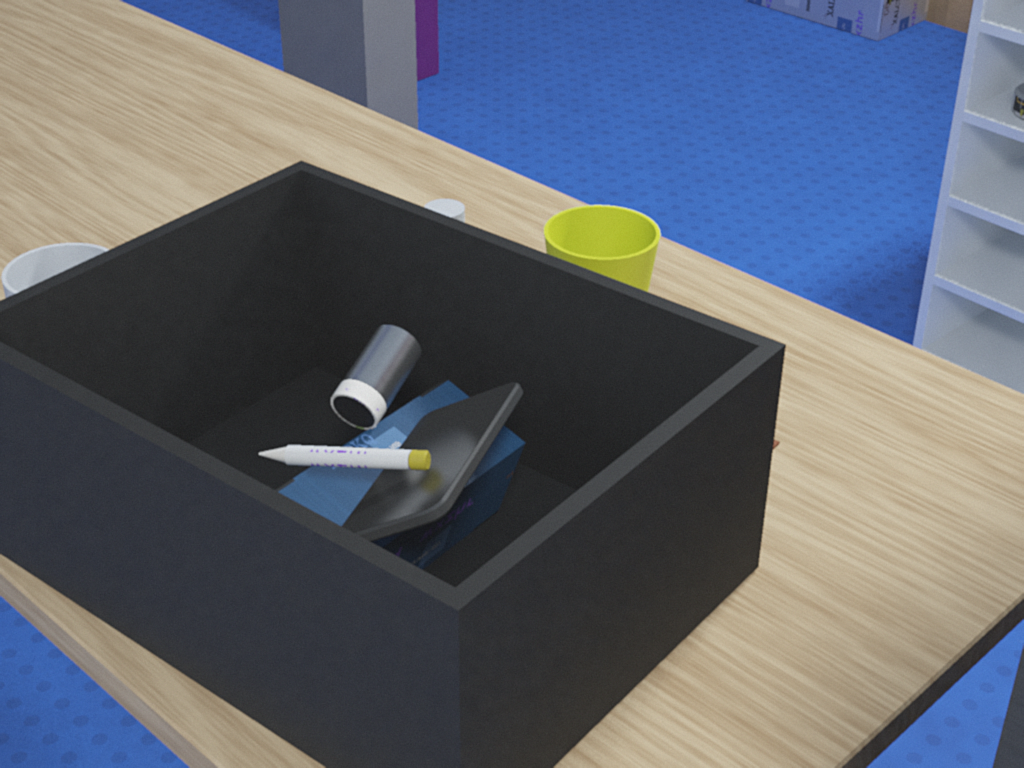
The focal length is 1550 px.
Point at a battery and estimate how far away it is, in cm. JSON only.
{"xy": [376, 377], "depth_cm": 96.1}
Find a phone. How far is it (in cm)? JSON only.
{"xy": [447, 472], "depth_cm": 86.3}
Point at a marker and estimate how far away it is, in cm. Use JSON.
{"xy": [352, 457], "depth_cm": 88.8}
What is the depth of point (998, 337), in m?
2.434
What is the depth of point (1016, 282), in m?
2.312
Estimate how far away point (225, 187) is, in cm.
146.7
